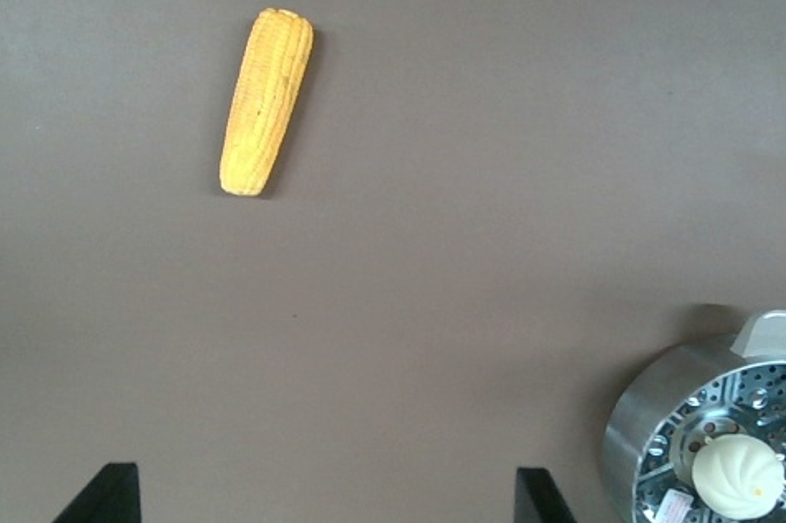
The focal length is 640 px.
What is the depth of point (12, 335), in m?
0.597
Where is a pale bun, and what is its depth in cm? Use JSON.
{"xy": [735, 475], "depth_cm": 57.8}
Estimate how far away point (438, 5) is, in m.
0.552
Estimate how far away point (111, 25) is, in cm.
55.0
